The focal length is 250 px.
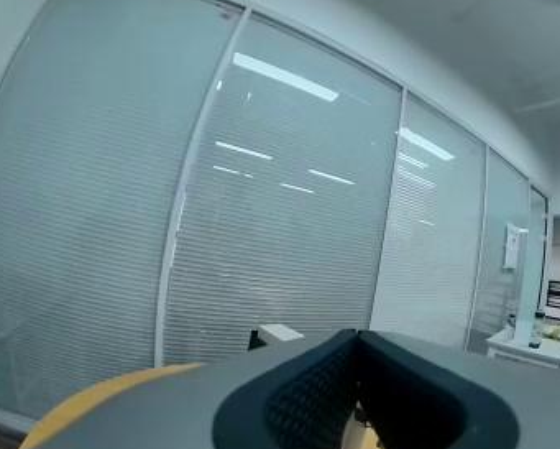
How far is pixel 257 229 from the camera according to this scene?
3.910 ft

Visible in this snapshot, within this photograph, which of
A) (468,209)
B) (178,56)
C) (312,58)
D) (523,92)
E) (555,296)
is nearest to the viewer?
(178,56)

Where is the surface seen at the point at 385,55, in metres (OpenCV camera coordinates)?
(0.648, -1.166, 1.362)

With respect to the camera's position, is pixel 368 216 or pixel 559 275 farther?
pixel 559 275

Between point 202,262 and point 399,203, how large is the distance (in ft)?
3.755

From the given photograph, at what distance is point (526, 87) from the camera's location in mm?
1759

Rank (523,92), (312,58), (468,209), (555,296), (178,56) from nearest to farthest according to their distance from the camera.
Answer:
(178,56) < (312,58) < (468,209) < (523,92) < (555,296)

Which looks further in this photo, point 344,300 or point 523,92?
point 523,92

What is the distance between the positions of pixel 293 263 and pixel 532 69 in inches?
130.71

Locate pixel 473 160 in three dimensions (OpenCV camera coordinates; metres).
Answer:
(1.607, -0.548, 1.621)

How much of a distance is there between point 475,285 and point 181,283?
7.084ft

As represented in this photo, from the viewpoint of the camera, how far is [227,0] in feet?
3.526

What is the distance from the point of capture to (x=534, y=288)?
2.045 m

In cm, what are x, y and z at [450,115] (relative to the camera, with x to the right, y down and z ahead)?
(128.4, -86.3, 150.6)

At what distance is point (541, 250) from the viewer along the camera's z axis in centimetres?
207.0

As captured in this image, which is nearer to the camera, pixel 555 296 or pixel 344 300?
pixel 344 300

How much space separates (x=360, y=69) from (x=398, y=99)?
1.075 ft

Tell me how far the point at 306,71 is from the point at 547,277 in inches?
151.70

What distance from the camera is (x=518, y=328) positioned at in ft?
3.672

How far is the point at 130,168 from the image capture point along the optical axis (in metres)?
1.049

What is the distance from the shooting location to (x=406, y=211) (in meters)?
1.412

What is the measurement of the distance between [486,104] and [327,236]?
2.164 m

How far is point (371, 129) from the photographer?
1336 millimetres
